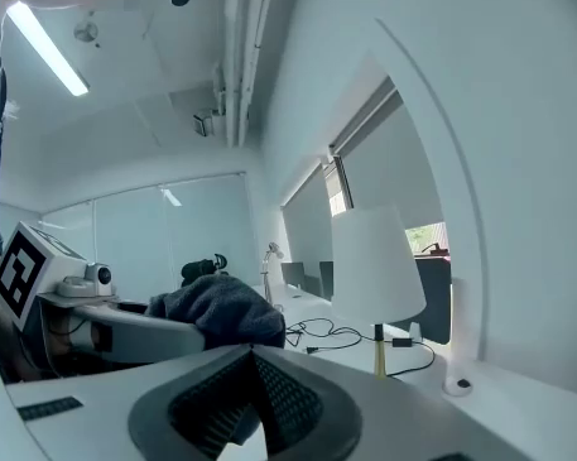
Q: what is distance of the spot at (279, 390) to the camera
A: Along the camera's viewing axis, the spot at (279, 390) is 0.2 feet out.
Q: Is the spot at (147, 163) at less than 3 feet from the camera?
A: No.
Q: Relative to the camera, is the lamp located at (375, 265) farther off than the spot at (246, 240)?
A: No.
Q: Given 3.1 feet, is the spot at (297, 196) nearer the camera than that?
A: No.
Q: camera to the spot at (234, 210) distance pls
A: The depth of the spot at (234, 210) is 8.3 feet.
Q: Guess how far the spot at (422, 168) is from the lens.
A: The estimated depth of the spot at (422, 168) from the camera is 2.5 feet.
